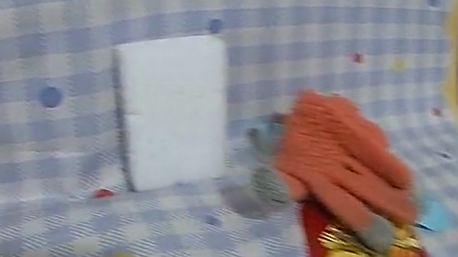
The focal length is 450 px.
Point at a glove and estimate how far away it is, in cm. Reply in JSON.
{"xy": [333, 156], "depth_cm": 28.4}
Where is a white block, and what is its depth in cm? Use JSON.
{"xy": [173, 83], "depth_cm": 28.3}
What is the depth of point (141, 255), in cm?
24.7
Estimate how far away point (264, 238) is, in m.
0.264
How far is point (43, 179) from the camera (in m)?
0.318
